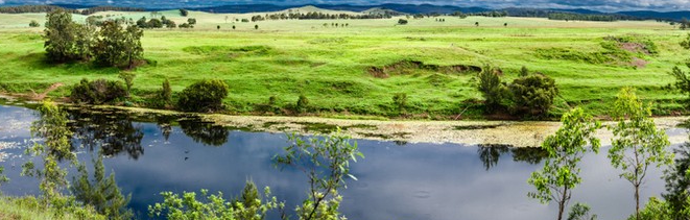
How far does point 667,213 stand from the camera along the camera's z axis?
15145 millimetres

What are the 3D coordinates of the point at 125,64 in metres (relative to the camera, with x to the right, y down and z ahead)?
(-15.56, -3.26, 44.33)

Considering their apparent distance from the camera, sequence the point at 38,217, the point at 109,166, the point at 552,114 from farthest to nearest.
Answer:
the point at 552,114, the point at 109,166, the point at 38,217

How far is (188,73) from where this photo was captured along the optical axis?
150 feet

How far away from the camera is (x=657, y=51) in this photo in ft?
141

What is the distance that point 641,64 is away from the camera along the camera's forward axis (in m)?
42.2

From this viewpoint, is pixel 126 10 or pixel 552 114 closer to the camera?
pixel 552 114

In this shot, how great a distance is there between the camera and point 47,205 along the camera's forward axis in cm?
1637

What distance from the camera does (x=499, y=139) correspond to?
30.9 meters

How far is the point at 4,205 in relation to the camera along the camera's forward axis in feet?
37.0

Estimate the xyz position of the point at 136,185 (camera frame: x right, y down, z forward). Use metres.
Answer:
(-8.43, 3.04, 25.23)

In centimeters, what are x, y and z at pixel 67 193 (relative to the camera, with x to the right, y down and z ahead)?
(-1057, 318, 2383)

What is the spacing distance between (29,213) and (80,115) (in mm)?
28184

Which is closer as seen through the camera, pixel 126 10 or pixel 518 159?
pixel 518 159

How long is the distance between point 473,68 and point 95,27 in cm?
2806

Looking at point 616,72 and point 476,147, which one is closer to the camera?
point 476,147

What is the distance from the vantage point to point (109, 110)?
3859cm

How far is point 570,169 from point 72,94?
3413cm

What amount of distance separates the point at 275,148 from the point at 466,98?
1377cm

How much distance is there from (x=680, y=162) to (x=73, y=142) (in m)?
27.3

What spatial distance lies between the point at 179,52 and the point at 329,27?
96.1 ft

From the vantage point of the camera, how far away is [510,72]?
144 ft

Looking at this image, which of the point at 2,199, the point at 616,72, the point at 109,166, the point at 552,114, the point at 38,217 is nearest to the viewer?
the point at 38,217
